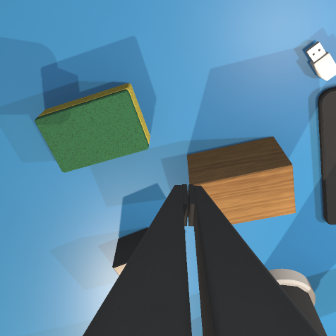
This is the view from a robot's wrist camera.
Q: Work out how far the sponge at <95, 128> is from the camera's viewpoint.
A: About 28.9cm
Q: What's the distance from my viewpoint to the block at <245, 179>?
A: About 27.6cm
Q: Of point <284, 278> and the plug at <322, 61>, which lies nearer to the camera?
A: The plug at <322, 61>
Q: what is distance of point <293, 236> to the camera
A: About 38.4cm
